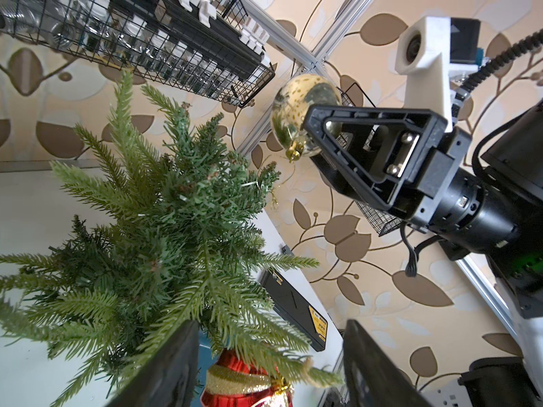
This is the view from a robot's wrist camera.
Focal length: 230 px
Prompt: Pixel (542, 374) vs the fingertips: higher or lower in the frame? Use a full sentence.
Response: Pixel (542, 374) is lower in the frame.

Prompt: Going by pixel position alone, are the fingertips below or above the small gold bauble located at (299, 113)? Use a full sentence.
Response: In the picture, the fingertips are below the small gold bauble located at (299, 113).

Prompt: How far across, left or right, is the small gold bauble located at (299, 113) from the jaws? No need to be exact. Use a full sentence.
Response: In the left-right direction, the small gold bauble located at (299, 113) is displaced from the claw by 0.02 m to the right.

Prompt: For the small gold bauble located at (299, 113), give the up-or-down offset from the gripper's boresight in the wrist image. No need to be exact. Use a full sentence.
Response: Measured in the wrist cam image, the small gold bauble located at (299, 113)'s vertical distance from the end effector's aim line is 0.07 m up.

